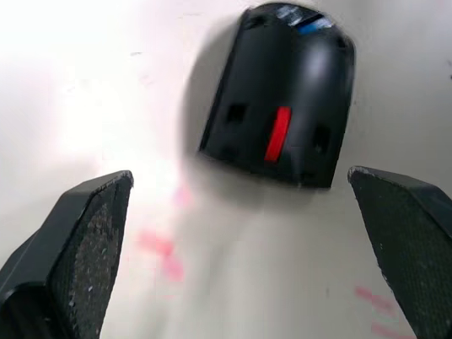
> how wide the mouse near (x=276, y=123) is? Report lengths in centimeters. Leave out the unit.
5.9
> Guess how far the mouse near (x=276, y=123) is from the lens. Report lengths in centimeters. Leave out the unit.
13.2
